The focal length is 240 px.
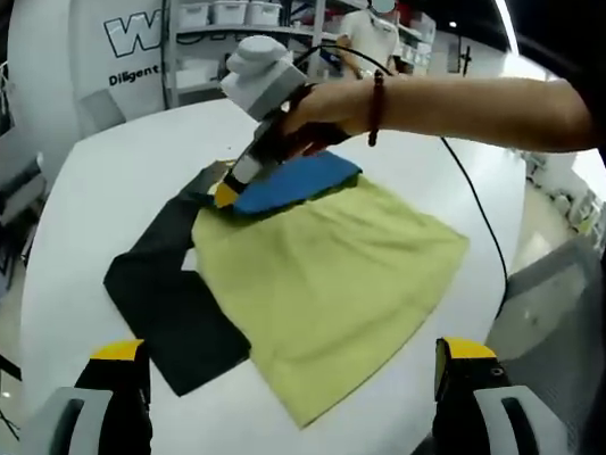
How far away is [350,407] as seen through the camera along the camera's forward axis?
16.4 centimetres

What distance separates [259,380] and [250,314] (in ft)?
0.222

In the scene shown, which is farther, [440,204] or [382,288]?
[440,204]

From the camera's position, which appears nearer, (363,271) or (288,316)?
(288,316)

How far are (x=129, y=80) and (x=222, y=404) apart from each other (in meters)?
2.737

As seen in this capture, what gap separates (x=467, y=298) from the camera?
0.262 metres

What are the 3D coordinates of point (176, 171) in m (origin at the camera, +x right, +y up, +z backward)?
(-0.251, 0.115, -0.427)

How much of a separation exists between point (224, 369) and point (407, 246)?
0.281 metres

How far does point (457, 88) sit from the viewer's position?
153 mm

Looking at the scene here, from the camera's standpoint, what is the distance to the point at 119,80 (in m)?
1.519

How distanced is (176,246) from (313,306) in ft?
0.607

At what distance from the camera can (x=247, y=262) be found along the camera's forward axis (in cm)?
27.4

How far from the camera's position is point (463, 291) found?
10.67 inches

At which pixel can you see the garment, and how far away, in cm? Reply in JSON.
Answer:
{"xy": [325, 276], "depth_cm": 27.0}

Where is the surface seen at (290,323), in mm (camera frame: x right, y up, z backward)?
(-12, -93, -222)

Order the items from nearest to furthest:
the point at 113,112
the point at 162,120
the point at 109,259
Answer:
the point at 109,259 → the point at 162,120 → the point at 113,112

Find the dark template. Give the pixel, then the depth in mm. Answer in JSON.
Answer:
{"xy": [171, 311], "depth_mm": 210}

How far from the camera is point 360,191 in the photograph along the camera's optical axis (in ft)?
1.374

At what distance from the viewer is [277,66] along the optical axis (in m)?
0.183
